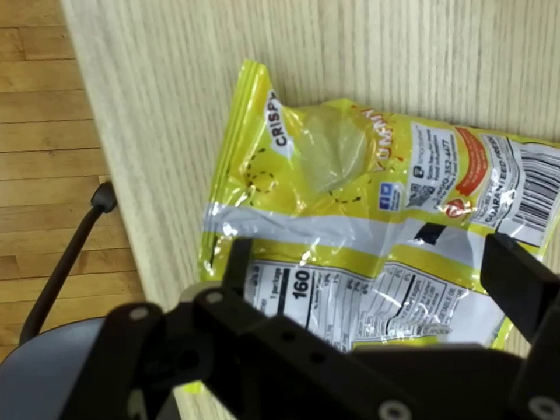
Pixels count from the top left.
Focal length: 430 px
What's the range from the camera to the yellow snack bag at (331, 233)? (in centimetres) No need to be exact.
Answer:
About 17 centimetres.
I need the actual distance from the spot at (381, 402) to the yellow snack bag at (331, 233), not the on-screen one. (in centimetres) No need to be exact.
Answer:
About 10 centimetres.
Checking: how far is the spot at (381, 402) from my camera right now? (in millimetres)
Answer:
About 72 millimetres.
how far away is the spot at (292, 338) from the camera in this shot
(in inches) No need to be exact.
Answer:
About 4 inches.
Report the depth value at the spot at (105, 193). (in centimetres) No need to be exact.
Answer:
About 88 centimetres.
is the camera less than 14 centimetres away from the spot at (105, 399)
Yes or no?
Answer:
Yes.
